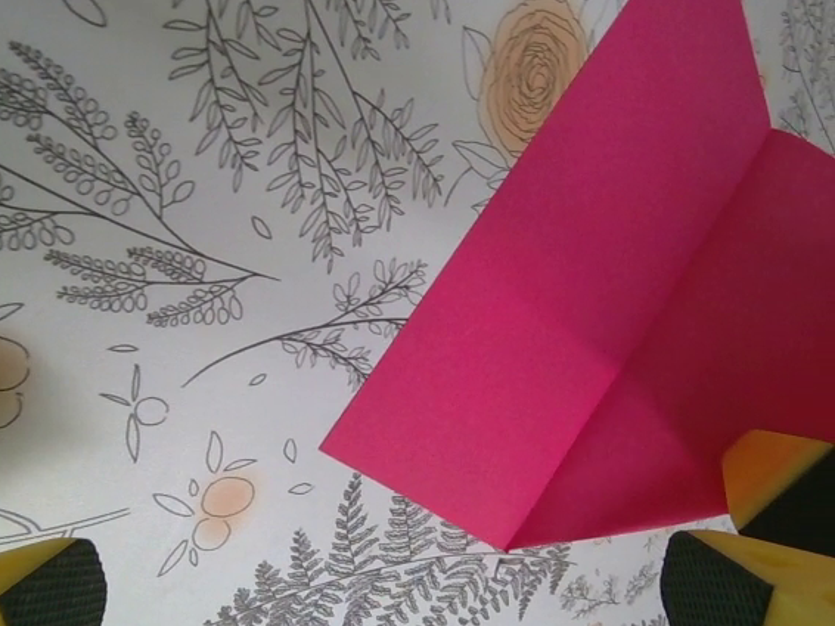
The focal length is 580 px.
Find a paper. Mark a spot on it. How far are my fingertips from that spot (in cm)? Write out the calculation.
Where the fingertips would meet: at (380, 559), depth: about 9.4 cm
Paper: at (638, 293), depth: about 20.3 cm
Forward = object depth - fingertip depth = 20.3 - 9.4 = 10.9 cm
Right of the fingertips: about 9.4 cm
Down from the fingertips: about -5.4 cm
Straight-line distance = sqrt(forward^2 + right^2 + down^2) = sqrt(10.9^2 + 9.4^2 + (-5.4)^2) = 15.4 cm
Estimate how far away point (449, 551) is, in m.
0.191
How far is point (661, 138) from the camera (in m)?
0.183
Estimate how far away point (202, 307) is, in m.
0.118
